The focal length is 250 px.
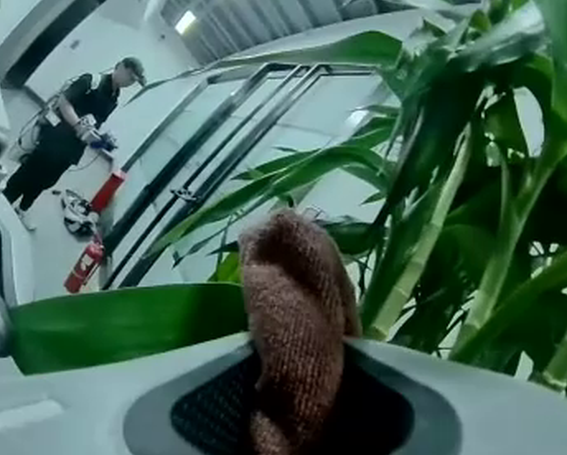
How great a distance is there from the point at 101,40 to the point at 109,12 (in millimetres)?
619

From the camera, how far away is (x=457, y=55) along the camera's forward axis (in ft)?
0.332

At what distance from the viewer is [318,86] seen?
1.553 meters

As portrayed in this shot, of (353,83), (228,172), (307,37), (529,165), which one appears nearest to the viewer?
(529,165)

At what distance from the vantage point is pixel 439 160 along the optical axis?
0.130m

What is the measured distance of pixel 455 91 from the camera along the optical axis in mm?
110

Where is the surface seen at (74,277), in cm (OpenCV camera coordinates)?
(-155.0, 39.5, 156.2)

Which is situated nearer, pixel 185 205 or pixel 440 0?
pixel 440 0

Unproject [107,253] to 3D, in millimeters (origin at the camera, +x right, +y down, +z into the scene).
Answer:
(-1713, 270, 2181)

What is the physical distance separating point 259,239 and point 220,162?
1.695 metres

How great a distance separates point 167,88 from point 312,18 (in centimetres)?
326.4

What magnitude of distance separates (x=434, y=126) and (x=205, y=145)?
2.263m

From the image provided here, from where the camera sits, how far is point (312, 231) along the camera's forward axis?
9.6cm

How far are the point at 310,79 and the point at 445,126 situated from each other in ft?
5.929

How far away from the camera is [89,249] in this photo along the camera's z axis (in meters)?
1.563

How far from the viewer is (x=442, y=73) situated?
4.28 inches

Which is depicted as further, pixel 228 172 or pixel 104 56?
pixel 104 56

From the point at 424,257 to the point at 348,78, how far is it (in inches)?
63.65

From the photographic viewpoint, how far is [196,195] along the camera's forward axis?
1.635 m

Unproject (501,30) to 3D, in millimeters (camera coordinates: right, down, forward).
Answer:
(139, -124, 97)

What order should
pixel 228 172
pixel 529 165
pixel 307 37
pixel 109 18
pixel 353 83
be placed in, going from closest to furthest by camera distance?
pixel 529 165 → pixel 353 83 → pixel 228 172 → pixel 307 37 → pixel 109 18

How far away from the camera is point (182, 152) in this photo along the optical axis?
7.195 ft

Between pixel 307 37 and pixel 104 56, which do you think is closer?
pixel 307 37
